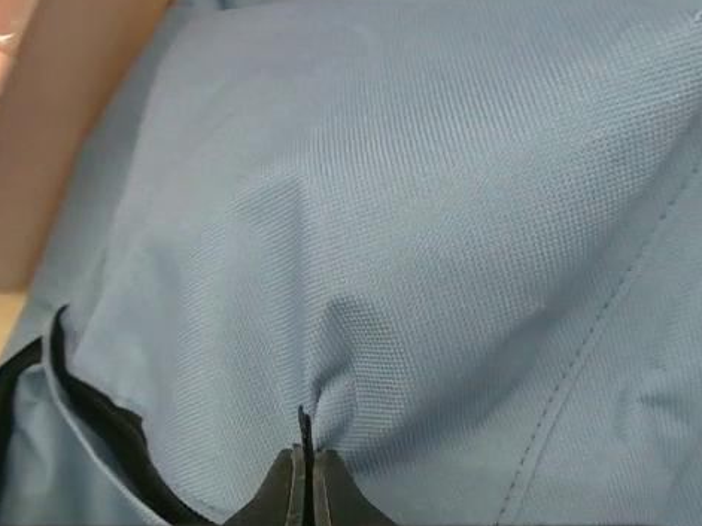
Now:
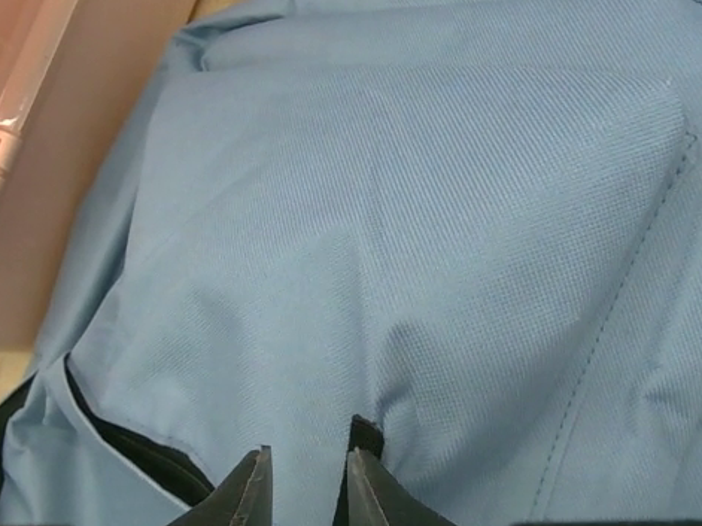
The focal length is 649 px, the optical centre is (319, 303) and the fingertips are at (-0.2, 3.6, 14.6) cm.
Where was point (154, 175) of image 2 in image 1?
[153, 119]
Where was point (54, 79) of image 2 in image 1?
out of view
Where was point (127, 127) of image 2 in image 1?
[138, 64]
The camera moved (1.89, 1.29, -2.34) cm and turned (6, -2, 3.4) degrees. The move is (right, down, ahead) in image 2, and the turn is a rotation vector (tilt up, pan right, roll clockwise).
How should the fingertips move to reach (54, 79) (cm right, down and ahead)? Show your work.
Same point in image 1: out of view, so can't triangulate
Estimated depth ≈ 30.6 cm
Right of the camera = (x - centre x) * depth / focal length = (54 - 319) * 30.6 / 649 = -12.5 cm
Down from the camera = (y - centre y) * depth / focal length = (79 - 303) * 30.6 / 649 = -10.6 cm
Offset = (right, down, depth) - fingertips = (-12.5, -10.6, 30.6) - (-0.2, 3.6, 14.6) = (-12.3, -14.2, 16.0) cm
Between the fingers? no
